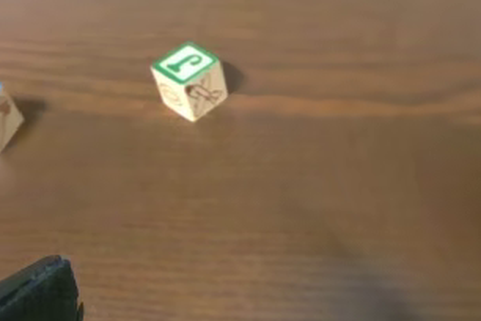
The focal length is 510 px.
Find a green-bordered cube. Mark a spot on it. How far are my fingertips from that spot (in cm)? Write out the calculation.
Where the fingertips would meet: at (316, 295), depth ≈ 9.5 cm
Green-bordered cube: at (187, 71), depth ≈ 29.1 cm
Ahead = object depth - fingertip depth = 29.1 - 9.5 = 19.6 cm
Right of the fingertips ≈ -7.4 cm
Down from the fingertips ≈ -5.6 cm
Straight-line distance = √(ahead² + right² + down²) = √(19.6² + (-7.4)² + (-5.6)²) = 21.7 cm
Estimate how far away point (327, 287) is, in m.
0.23
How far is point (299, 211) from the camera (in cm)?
25.7
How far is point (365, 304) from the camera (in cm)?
22.2
